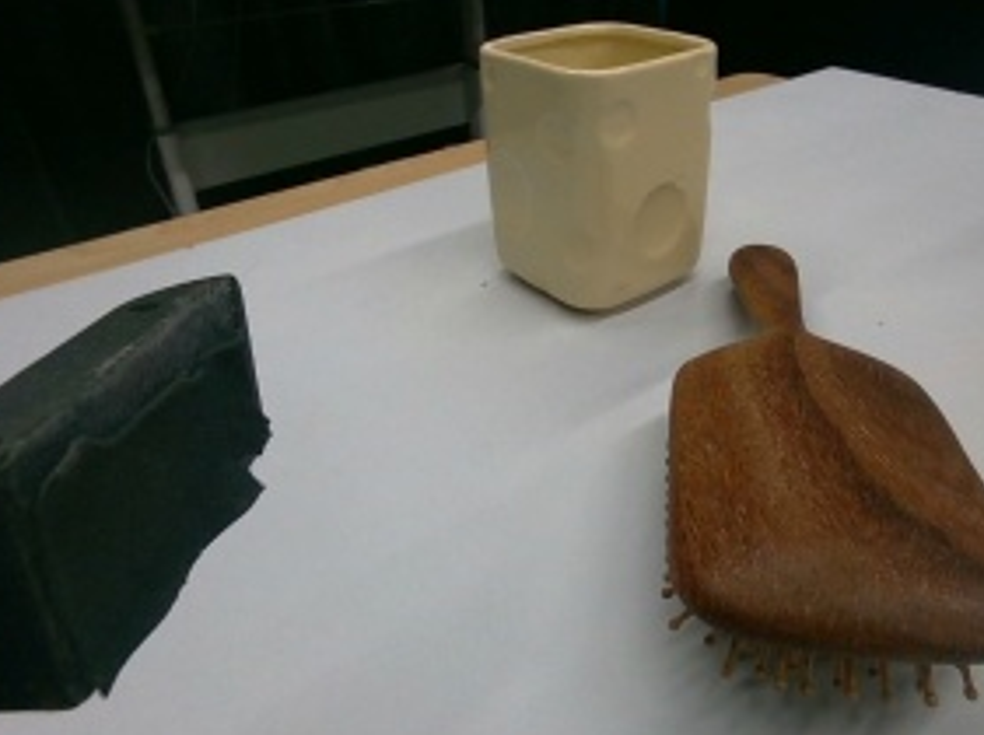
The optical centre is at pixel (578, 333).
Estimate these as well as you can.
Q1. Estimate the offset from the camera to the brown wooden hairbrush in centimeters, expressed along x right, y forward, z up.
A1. [5.8, 16.0, -5.0]

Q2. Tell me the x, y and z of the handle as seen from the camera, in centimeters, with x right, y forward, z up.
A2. [8.1, 33.5, 2.9]

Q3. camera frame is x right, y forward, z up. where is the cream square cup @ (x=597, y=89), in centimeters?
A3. [0.7, 28.7, 9.2]

